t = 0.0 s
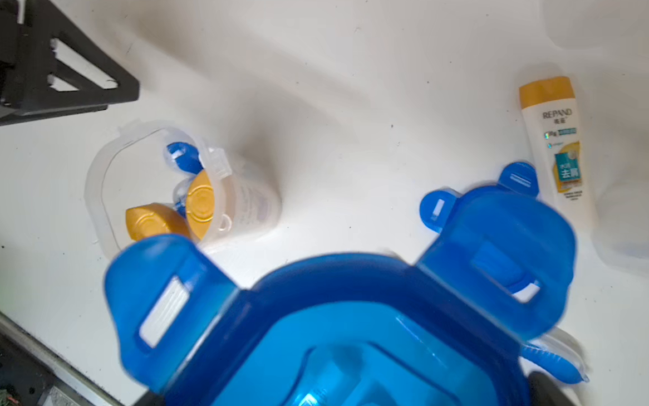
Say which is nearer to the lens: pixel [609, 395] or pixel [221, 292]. pixel [221, 292]
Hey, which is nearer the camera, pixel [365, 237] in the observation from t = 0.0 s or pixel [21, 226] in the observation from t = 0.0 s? pixel [365, 237] in the observation from t = 0.0 s
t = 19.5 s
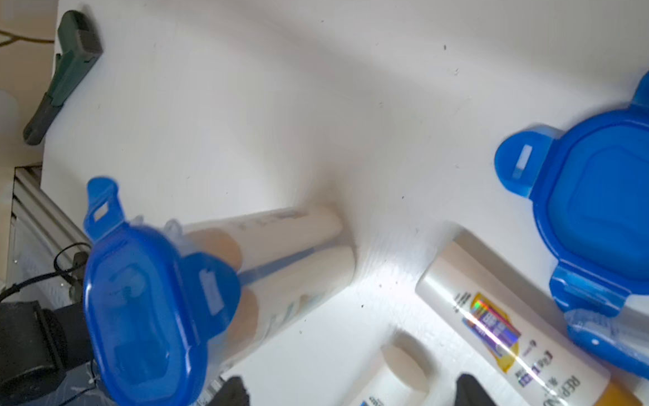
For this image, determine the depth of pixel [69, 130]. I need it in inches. 19.1
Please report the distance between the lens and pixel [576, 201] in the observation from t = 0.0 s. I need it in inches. 11.4
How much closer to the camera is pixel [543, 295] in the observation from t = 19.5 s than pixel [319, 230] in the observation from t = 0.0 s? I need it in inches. 5.1
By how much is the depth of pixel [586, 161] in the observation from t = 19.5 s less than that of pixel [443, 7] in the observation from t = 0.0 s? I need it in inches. 5.9
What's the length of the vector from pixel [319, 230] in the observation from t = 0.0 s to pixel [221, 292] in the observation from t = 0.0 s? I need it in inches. 10.2
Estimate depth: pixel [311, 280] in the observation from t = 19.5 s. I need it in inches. 9.0
